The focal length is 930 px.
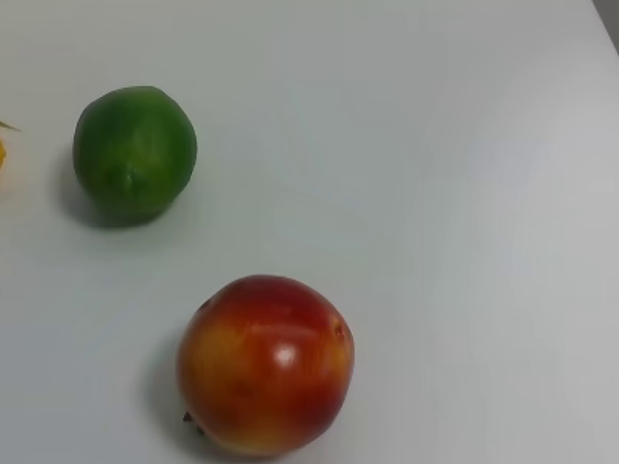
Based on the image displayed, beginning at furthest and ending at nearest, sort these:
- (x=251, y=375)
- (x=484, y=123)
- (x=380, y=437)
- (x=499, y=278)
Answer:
(x=484, y=123) > (x=499, y=278) > (x=380, y=437) > (x=251, y=375)

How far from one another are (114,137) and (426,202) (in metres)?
0.181

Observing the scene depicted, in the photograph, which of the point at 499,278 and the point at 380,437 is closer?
the point at 380,437

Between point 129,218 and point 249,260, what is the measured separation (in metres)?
0.074

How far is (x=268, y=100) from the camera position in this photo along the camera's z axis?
0.594 meters

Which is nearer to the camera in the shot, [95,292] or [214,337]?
[214,337]

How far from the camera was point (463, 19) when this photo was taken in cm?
65.6

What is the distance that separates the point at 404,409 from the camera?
0.449 meters

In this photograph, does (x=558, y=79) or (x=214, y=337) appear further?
(x=558, y=79)

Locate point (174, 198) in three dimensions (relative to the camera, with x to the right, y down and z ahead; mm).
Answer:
(-74, -18, 508)

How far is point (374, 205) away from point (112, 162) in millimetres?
152

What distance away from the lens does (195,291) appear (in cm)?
49.1

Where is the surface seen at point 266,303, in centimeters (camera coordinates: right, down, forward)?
(-1.8, 3.0, 39.6)

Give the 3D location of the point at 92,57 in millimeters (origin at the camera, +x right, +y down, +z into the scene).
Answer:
(-142, -115, 615)

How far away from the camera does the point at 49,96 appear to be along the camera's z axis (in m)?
0.589

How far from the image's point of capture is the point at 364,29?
645 mm

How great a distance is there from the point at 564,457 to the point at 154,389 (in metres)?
0.195

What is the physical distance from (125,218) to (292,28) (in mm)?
201

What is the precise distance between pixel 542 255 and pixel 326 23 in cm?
23.4

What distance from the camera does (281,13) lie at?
655mm

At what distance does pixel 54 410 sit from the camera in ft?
1.445

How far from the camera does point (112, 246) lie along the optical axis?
50.9cm

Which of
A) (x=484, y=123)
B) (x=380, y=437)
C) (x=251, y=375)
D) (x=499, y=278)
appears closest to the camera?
(x=251, y=375)
